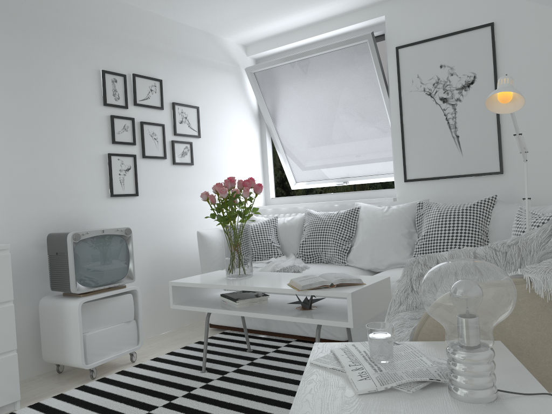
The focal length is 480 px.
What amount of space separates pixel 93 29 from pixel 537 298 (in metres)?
3.16

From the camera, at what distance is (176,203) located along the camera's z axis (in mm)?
3832

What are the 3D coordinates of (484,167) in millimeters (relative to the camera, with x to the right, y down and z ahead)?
(1500, -285, 3442)

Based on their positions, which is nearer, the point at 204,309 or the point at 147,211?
the point at 204,309

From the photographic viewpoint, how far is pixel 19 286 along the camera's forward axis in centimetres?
281

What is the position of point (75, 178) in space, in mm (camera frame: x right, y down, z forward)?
(-1315, -189, 3130)

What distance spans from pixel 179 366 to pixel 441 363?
2054mm

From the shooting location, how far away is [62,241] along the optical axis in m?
2.71

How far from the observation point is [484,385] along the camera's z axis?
36.6 inches

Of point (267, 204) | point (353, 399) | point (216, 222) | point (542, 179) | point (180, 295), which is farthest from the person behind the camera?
point (267, 204)

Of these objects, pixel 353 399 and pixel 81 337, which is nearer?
pixel 353 399

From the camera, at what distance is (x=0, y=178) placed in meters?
2.75

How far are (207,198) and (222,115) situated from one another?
1.70 metres

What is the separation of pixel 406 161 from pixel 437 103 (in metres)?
0.50

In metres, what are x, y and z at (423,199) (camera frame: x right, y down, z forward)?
(1.06, -0.05, 3.43)

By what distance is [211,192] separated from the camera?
13.7 feet

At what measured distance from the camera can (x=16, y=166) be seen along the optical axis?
9.29ft

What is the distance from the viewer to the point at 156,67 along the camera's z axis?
373 cm

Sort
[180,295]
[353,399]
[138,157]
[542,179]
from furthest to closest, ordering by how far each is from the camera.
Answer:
[138,157] > [542,179] > [180,295] > [353,399]

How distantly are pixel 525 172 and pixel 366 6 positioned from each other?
2.31 meters

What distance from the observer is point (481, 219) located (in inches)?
119

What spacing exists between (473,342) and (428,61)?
314 cm

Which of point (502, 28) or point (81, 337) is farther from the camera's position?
point (502, 28)
